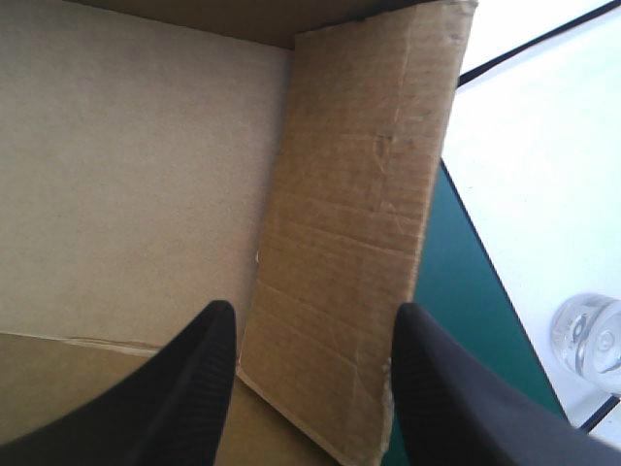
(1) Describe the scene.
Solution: The camera looks down into an open brown cardboard box that fills most of the view, with two dark gripper fingers at the bottom edge. To the right of the box is a dark teal surface, and beyond it a white surface. A clear round object sits on the white area near the right edge.
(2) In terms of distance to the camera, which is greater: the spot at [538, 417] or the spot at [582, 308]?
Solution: spot at [582, 308]
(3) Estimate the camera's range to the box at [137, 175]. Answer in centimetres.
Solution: 26.7
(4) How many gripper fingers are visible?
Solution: Two fingers
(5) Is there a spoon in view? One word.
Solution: No
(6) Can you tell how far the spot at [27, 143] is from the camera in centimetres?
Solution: 26.0
